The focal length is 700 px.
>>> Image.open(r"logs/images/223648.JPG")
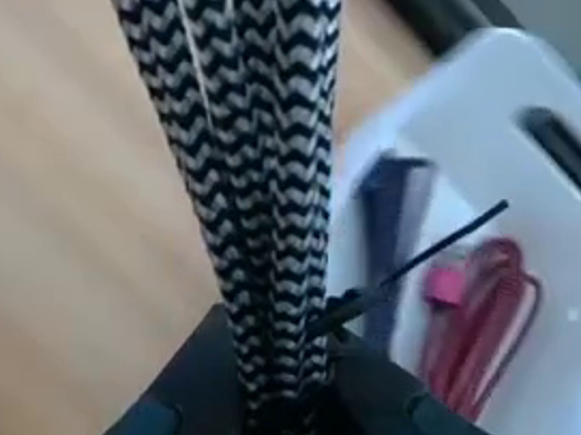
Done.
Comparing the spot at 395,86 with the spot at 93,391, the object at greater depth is the spot at 395,86.
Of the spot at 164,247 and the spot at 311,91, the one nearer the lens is the spot at 311,91.
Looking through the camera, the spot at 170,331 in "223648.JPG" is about 25.6cm away.
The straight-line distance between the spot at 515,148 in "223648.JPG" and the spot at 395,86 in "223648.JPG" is 6.6cm.
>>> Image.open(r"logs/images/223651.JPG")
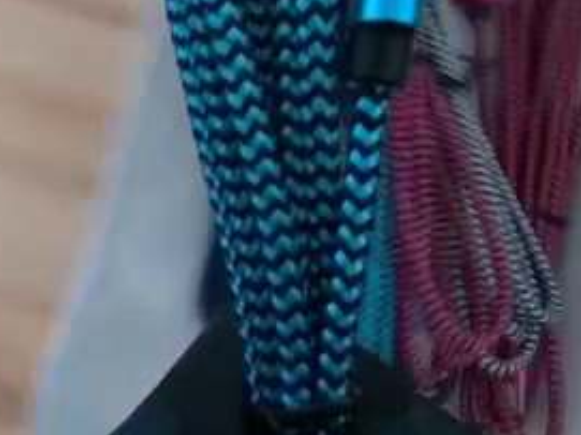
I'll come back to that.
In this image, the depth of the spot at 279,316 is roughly 7.8cm.
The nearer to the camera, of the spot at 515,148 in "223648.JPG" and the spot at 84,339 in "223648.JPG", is the spot at 84,339 in "223648.JPG".
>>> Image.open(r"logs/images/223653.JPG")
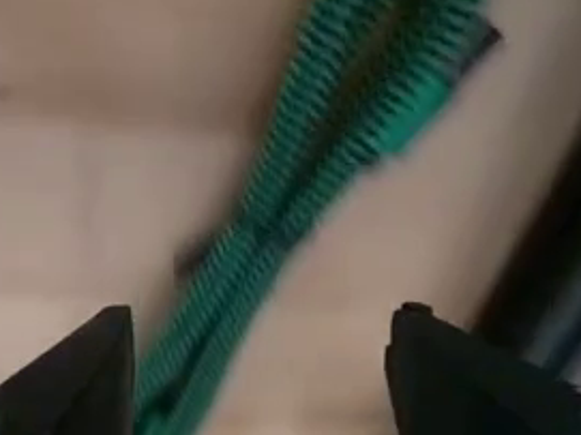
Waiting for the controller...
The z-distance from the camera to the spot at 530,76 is 13.7cm.
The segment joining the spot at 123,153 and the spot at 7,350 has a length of 6.2cm.
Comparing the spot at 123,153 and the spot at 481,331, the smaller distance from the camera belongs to the spot at 123,153.
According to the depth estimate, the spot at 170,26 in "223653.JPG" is 11.5cm from the camera.
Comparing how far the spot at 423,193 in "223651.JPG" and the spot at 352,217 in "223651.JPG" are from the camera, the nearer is the spot at 352,217 in "223651.JPG".
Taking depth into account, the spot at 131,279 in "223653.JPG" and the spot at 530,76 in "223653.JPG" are 9.1cm apart.
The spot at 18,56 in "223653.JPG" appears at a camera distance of 11.3cm.
